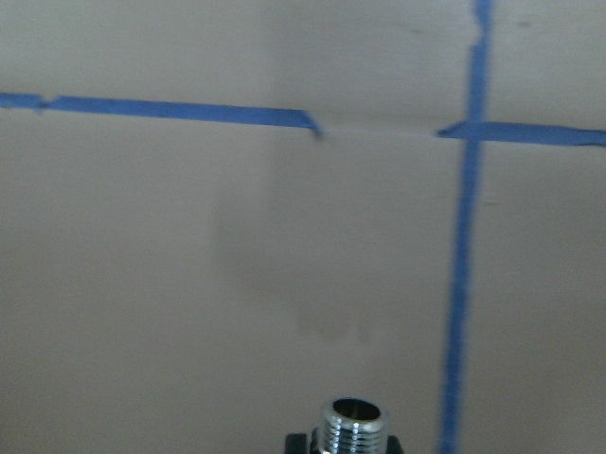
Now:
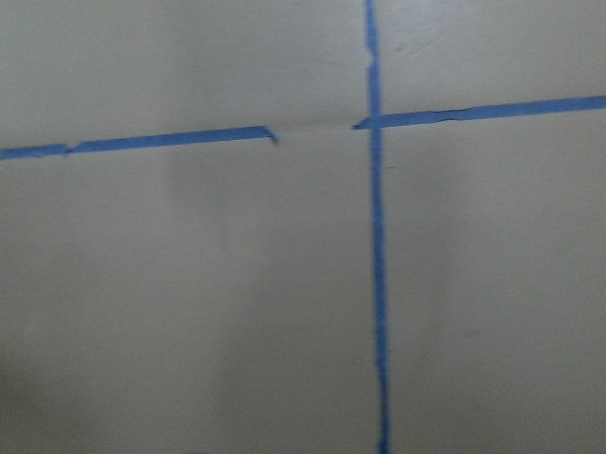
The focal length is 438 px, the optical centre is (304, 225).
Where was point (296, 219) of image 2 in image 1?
[329, 254]
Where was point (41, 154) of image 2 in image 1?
[7, 105]
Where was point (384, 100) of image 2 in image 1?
[491, 101]
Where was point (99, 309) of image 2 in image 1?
[44, 325]
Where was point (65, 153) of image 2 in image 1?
[38, 108]
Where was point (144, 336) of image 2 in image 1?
[93, 374]
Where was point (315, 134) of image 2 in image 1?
[378, 135]
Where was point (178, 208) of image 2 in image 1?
[168, 208]
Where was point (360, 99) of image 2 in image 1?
[454, 93]
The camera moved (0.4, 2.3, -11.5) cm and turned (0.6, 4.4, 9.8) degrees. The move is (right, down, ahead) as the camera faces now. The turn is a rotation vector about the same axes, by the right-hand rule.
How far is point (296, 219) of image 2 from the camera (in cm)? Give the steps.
Match in image 1: (329, 254)
Lens distortion: small
With the camera's turn undone = (329, 254) rotated by (-0.6, -4.4, -9.8) degrees = (300, 257)
Parallax in y = 257 − 219 = 38 px
Pixels from centre = 257 − 225 = 32 px
Depth = (focal length × move down − pixels from centre × move ahead) / parallax = (438 × 2.3 − 32 × (-11.5)) / 38 = (1007.4 − (-368)) / 38 = 1375.4 / 38 = 36.2 cm
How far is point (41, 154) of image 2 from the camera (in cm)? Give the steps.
Match in image 1: (7, 105)
Lens distortion: small
With the camera's turn undone = (7, 105) rotated by (-0.6, -4.4, -9.8) degrees = (-61, 161)
Parallax in x = -61 − 41 = -102 px
Pixels from centre = -61 − 304 = -365 px
Depth = (focal length × move right − pixels from centre × move ahead) / parallax = (438 × 0.4 − (-365) × (-11.5)) / (-102) = (175.2 − 4197.5) / (-102) = -4022.3 / (-102) = 39.4 cm
